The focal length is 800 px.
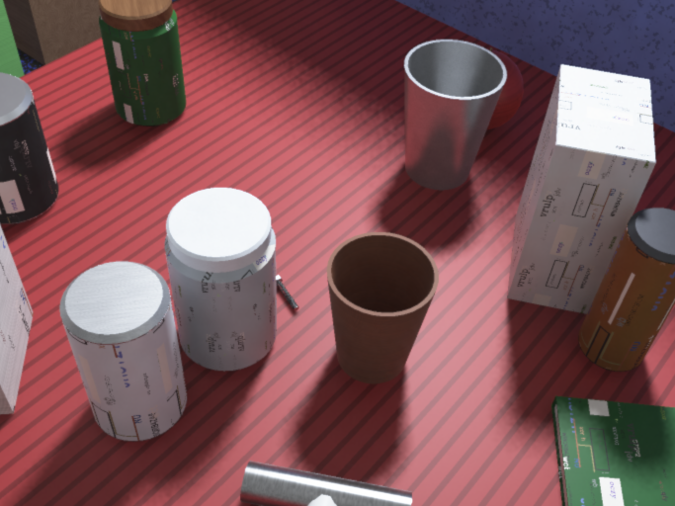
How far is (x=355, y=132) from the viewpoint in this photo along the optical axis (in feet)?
2.655

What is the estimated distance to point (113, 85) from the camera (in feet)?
2.541

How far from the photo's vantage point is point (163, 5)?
0.725m

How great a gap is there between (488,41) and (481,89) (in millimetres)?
222

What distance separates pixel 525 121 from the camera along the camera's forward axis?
0.837 metres

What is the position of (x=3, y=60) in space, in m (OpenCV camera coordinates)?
(-0.774, -0.446, 1.887)

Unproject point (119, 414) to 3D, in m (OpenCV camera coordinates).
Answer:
(-0.145, 0.107, 0.534)

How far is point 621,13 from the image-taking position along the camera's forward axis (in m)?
0.805

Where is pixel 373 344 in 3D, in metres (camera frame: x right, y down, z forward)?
(0.025, 0.064, 0.558)

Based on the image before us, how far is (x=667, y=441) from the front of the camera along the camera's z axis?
0.567 m

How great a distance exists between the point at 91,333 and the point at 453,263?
331 mm

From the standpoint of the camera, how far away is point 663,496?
537mm

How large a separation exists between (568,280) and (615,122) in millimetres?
135

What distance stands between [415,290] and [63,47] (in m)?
1.790

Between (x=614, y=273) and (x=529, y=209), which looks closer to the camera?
(x=614, y=273)

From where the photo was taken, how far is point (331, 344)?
629mm

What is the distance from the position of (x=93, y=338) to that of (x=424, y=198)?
1.208 feet

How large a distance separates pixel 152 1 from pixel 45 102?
173 mm

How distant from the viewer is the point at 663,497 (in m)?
0.537
